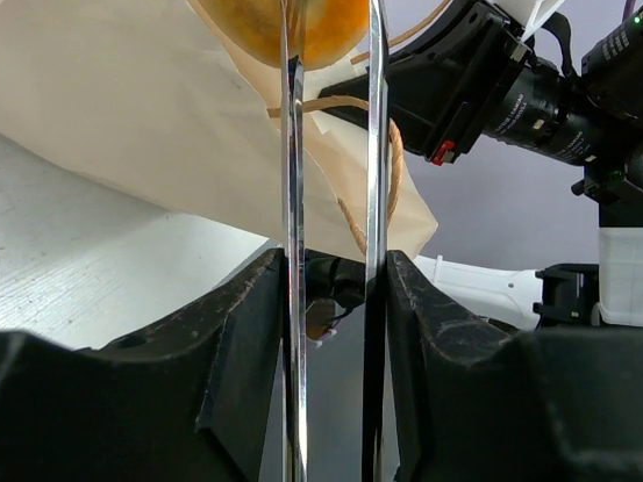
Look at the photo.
**Question:** Picture the camera frozen in place: which way must the paper at pixel (99, 0) move to reach the horizontal centre of the image?
**Answer:** Right.

**Question:** With a forward move of 9 in, do the fingertips end up beyond where they'd be level with the paper at pixel (99, 0)? True or false?
**Answer:** True.

